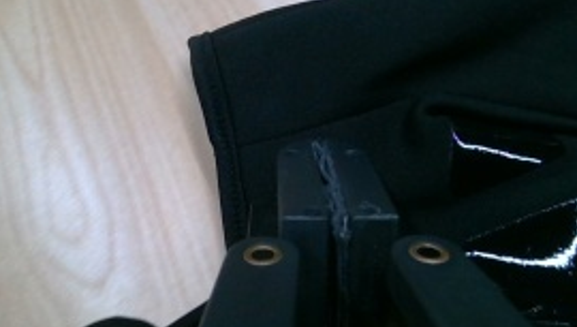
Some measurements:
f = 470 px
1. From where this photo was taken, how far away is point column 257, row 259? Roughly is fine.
7 centimetres
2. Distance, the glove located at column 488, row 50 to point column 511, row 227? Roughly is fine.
6 centimetres
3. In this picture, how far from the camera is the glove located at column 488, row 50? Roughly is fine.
13 centimetres
